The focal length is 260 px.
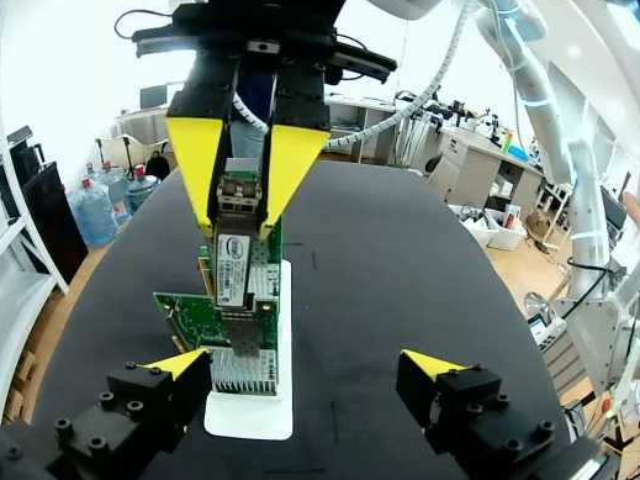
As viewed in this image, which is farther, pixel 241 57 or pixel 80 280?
pixel 80 280

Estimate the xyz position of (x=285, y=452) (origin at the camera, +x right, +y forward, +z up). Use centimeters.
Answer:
(-2.6, 16.5, -18.0)

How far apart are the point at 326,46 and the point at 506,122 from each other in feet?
11.353

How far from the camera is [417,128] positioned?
2199mm

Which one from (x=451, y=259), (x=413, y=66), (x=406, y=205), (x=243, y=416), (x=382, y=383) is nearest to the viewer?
(x=243, y=416)

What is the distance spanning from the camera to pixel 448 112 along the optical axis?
176.9cm

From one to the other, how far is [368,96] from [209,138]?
118.60 inches

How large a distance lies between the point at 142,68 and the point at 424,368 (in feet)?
11.832

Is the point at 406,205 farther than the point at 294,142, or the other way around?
the point at 406,205

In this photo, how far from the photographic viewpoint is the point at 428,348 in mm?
268

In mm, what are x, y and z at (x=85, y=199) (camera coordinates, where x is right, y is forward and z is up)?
(-1522, 1170, 308)

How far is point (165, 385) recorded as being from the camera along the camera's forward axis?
0.060 m

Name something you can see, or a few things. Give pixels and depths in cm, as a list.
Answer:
- optical module (239, 198): 9.7 cm
- white label (232, 267): 9.8 cm

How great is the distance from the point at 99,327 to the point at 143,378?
0.280 m

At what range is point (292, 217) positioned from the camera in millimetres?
453

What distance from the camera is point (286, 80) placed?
114 mm

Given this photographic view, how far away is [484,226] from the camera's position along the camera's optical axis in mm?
1733

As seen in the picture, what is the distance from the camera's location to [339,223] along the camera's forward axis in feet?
1.485
